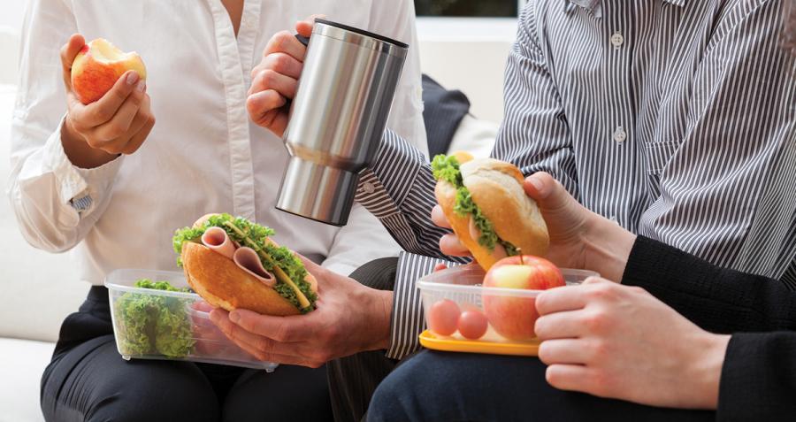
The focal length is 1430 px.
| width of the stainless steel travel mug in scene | 0.1 meters. |
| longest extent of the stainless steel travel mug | 0.2 meters. |
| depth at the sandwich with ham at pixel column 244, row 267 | 1.3 meters. |
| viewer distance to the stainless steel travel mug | 1.3 meters. |
